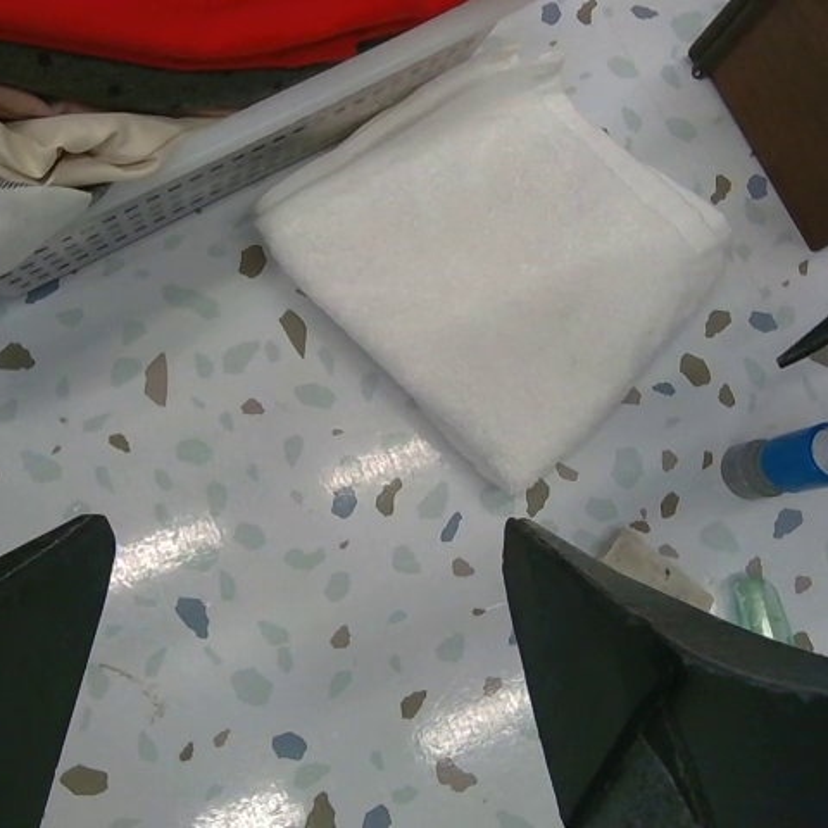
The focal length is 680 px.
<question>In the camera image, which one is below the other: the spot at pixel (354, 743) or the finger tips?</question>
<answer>The spot at pixel (354, 743)</answer>
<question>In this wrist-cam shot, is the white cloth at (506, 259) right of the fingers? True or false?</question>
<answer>True</answer>
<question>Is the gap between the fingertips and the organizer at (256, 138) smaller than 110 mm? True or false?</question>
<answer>False</answer>
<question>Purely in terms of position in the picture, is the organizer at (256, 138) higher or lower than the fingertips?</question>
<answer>Higher</answer>
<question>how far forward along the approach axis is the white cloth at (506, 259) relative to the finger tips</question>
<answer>195 mm</answer>
